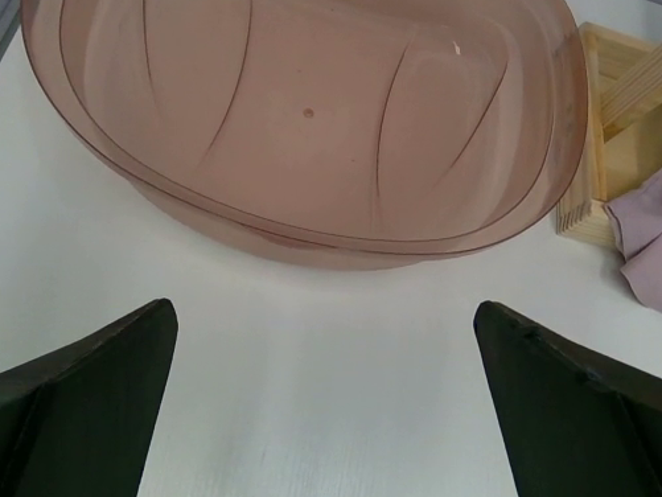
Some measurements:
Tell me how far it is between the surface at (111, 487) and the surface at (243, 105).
0.405 m
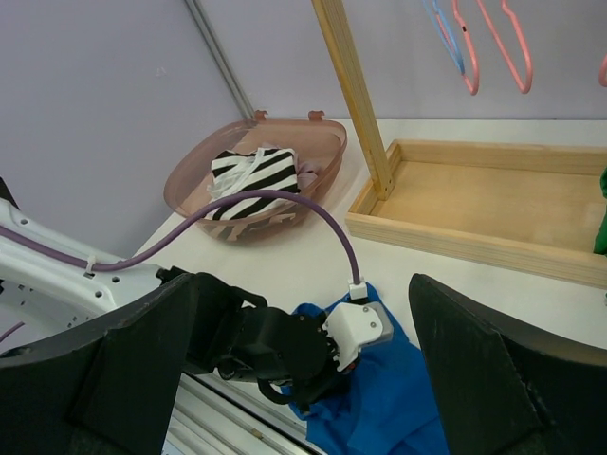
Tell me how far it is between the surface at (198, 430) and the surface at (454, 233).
0.491 m
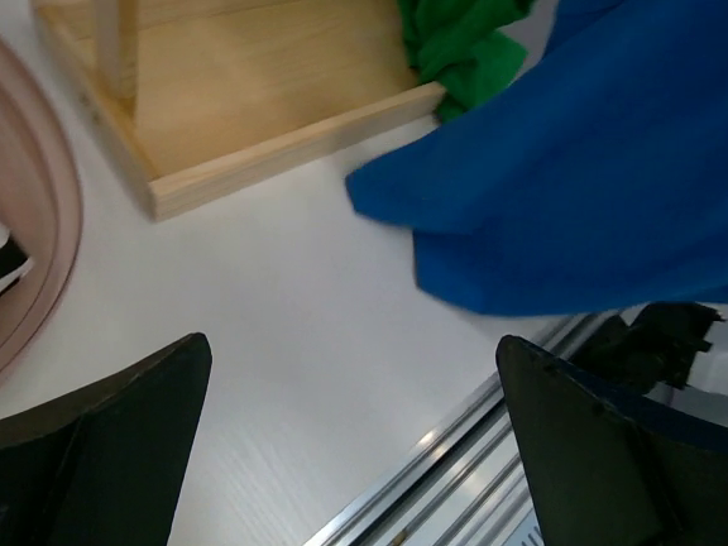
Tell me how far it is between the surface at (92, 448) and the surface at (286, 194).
0.474 m
